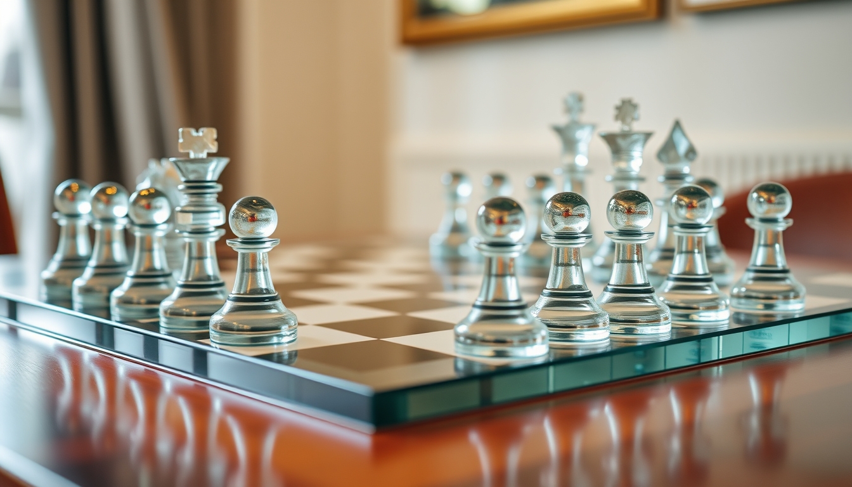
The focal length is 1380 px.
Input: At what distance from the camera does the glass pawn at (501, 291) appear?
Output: 43.4 cm
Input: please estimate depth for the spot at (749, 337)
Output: 48.2 cm
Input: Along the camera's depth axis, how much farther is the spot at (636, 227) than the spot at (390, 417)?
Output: 9.5 cm
